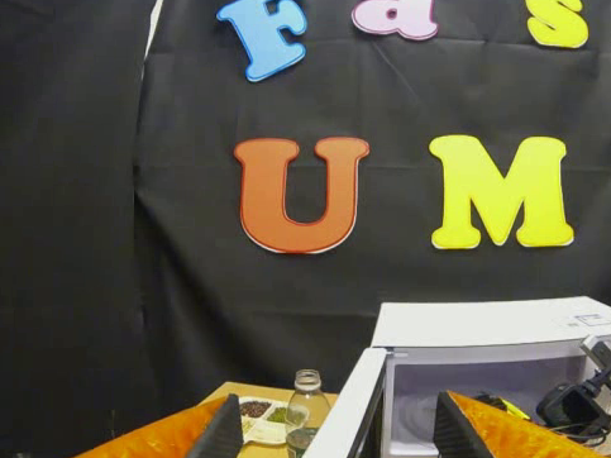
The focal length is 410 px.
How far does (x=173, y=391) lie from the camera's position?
0.889 meters

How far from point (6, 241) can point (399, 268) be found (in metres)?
0.792

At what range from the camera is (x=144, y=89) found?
0.890 meters

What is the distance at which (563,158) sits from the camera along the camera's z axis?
77.1 centimetres

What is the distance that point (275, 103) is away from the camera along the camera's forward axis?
897 mm

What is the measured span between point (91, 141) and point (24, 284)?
0.361m

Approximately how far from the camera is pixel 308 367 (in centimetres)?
83.6

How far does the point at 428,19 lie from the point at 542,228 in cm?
64.4

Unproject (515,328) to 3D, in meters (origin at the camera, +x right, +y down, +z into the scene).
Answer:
(0.274, 0.152, 0.468)

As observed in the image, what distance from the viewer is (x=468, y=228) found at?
0.806 metres

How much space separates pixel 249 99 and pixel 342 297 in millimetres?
555

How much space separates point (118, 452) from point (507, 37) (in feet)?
3.596

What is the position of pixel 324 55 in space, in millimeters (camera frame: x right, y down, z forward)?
(36, -475, 893)

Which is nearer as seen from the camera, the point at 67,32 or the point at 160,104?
the point at 67,32

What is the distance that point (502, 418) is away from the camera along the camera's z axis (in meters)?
0.114

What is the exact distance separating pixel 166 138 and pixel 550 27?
1021mm

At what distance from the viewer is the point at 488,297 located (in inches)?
30.83

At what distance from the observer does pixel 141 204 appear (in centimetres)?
88.4

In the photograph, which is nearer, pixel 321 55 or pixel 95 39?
pixel 95 39

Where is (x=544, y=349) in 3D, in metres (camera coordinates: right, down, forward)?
(0.274, 0.164, 0.394)
